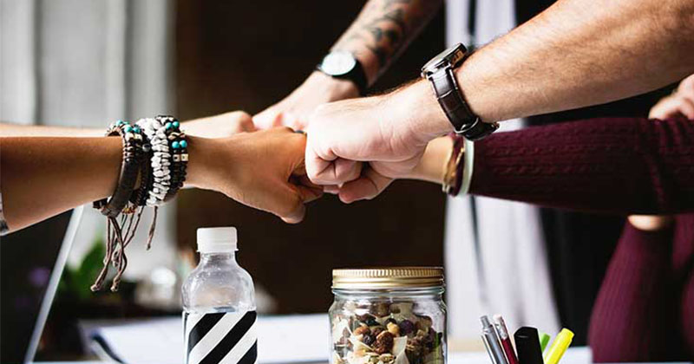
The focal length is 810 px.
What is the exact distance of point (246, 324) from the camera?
26.5 inches

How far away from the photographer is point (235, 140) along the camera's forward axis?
93 centimetres

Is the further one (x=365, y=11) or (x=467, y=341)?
(x=365, y=11)

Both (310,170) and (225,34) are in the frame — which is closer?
(310,170)

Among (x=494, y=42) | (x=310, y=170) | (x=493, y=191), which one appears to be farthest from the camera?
(x=493, y=191)

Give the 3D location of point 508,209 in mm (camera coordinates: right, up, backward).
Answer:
(465, -79, -2316)

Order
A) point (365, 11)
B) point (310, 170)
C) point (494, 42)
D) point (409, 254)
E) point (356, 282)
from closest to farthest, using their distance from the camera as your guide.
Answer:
point (356, 282) → point (494, 42) → point (310, 170) → point (365, 11) → point (409, 254)

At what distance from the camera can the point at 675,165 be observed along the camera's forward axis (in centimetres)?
123

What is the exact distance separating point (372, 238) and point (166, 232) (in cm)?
70

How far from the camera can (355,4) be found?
102 inches

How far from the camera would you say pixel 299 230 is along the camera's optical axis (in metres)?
2.66

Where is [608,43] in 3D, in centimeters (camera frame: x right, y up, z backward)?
(22, 12, -69)

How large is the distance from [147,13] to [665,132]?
193 centimetres

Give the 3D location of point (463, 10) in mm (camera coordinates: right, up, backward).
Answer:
(347, 509, -2395)

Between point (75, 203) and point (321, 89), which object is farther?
point (321, 89)

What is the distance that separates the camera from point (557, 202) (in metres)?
1.25

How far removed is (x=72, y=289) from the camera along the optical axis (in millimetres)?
2354

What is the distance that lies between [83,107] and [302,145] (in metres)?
1.85

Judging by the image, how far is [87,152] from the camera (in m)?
0.74

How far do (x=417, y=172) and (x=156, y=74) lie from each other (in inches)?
66.6

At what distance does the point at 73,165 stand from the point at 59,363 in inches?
22.0

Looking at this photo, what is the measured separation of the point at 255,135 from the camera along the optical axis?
38.4 inches

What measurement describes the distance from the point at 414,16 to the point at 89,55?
140 cm
